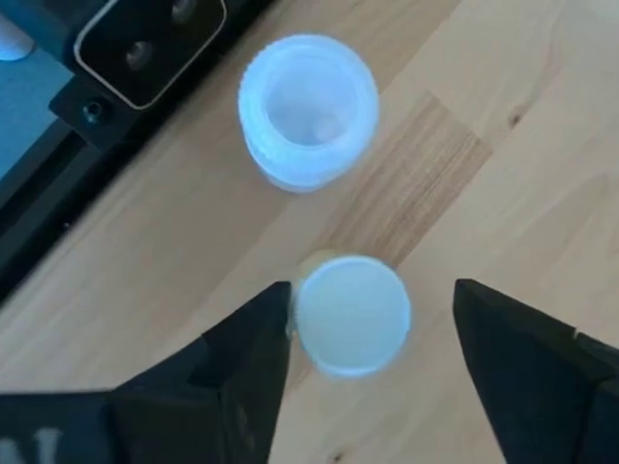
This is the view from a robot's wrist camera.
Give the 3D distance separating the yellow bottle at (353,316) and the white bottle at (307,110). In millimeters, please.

45

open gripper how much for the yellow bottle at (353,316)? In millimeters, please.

25

